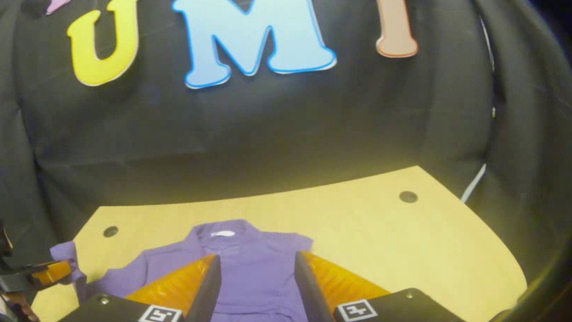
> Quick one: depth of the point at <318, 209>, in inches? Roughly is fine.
23
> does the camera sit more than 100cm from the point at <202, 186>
No.
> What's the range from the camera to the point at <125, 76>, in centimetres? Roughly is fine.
46
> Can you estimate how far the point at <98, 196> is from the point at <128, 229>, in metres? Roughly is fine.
0.27
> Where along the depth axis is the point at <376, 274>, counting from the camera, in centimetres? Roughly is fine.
35
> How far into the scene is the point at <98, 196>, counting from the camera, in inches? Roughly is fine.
24
